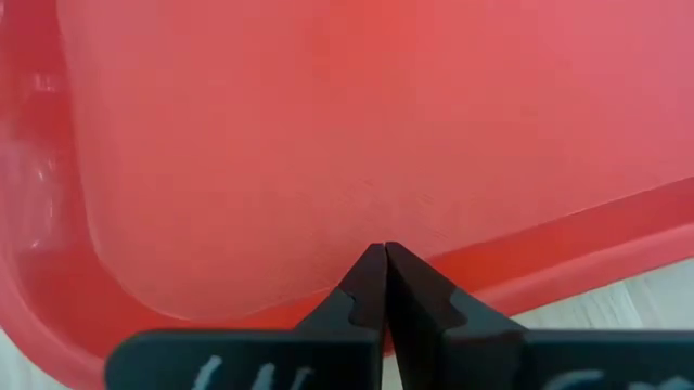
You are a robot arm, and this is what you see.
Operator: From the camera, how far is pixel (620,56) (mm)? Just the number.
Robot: 139
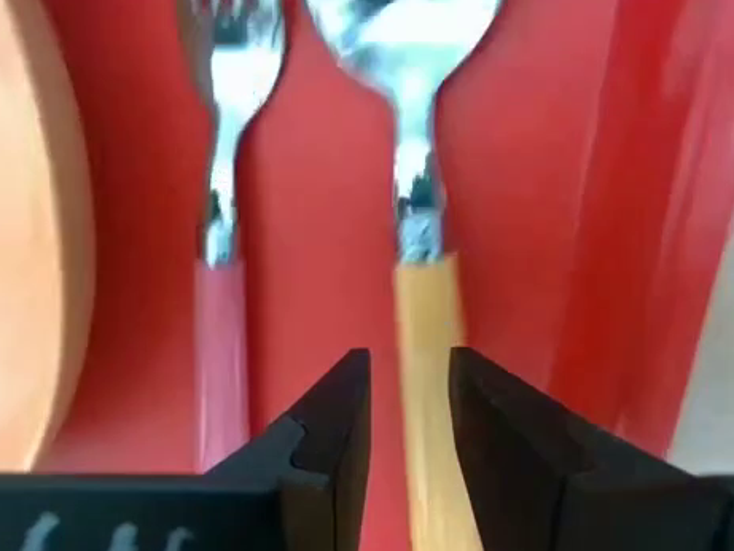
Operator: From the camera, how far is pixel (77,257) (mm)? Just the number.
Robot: 115
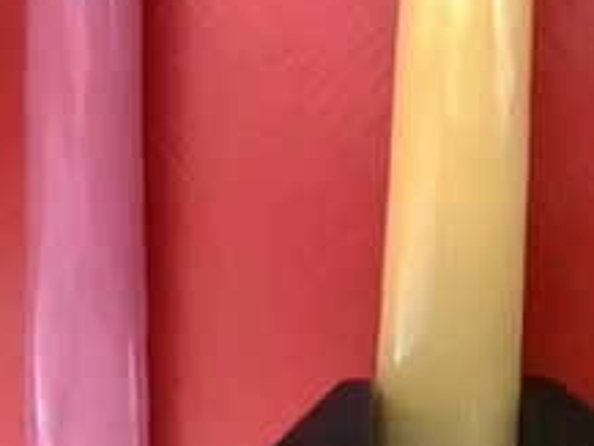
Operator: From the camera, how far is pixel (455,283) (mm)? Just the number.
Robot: 97
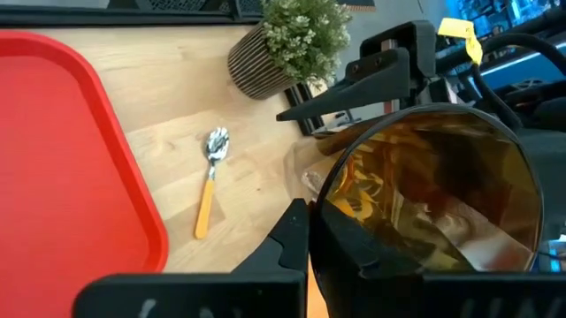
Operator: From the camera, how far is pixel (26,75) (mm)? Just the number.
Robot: 351
